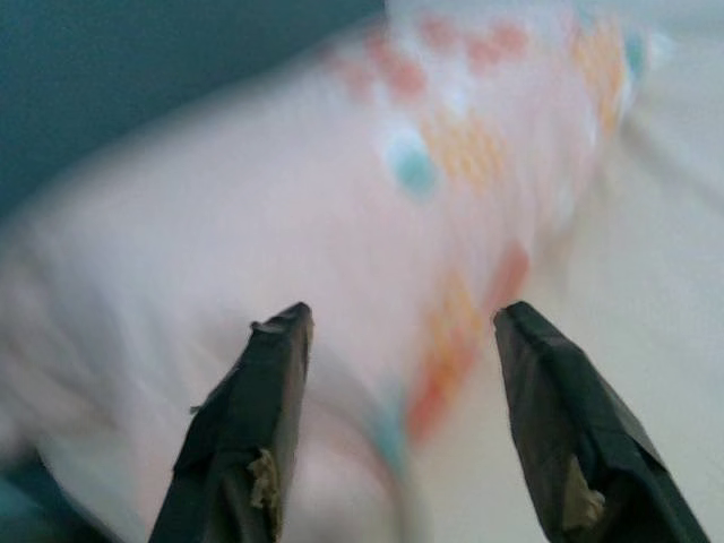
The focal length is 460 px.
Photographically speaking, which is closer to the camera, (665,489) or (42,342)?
(665,489)

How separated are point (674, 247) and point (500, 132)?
7.06 inches

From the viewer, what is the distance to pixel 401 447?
0.668ft

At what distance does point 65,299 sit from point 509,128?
0.875ft

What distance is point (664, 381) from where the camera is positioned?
10.28 inches

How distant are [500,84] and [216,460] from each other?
316 millimetres

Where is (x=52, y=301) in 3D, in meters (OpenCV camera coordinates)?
(-0.158, 0.018, 0.233)

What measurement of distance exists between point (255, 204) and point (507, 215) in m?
0.14

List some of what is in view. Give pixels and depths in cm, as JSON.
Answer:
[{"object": "pillow", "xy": [372, 225], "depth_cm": 21.7}]

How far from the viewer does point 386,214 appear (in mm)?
221

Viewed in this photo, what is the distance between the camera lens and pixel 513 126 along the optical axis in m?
0.29

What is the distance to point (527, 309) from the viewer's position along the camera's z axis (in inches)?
4.03

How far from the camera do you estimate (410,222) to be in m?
0.22

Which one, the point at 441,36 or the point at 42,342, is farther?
the point at 441,36

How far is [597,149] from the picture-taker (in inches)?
13.35

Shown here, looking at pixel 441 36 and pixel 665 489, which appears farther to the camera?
pixel 441 36

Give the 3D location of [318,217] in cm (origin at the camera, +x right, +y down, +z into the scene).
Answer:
(-2.1, -2.3, 21.9)

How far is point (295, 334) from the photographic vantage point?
0.309 ft
